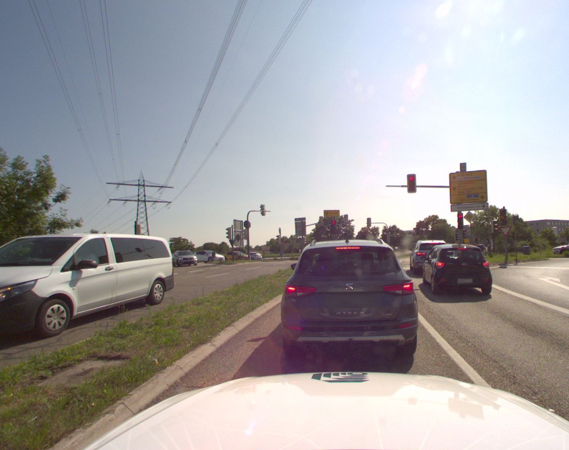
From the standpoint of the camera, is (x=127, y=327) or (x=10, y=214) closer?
(x=127, y=327)

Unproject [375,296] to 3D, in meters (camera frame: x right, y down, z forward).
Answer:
(1.10, 0.85, 3.93)

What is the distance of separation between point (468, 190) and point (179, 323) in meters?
22.4

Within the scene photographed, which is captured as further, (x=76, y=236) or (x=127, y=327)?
(x=76, y=236)

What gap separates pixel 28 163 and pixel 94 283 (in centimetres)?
1069

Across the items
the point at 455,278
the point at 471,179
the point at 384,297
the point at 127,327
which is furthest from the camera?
the point at 471,179

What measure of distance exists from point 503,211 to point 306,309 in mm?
66740

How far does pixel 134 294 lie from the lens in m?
8.70

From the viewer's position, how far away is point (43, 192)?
1527 cm

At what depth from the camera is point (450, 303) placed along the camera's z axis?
306 inches

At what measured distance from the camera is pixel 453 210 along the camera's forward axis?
907 inches

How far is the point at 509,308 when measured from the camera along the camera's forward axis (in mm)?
7000

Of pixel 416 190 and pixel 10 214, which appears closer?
pixel 10 214

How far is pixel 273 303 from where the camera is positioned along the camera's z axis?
8739mm

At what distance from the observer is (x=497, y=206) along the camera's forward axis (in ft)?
197

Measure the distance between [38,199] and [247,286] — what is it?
9.54 metres

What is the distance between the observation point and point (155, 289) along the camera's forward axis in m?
9.58

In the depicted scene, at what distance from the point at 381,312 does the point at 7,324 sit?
249 inches

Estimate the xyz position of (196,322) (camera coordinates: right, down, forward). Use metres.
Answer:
(-1.52, 1.73, 6.33)

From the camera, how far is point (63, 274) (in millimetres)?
6888

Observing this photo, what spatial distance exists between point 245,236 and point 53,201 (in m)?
23.7

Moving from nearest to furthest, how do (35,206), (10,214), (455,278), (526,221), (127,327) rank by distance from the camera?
1. (127,327)
2. (455,278)
3. (10,214)
4. (35,206)
5. (526,221)

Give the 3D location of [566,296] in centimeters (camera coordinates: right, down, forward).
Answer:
(776, 193, 826)
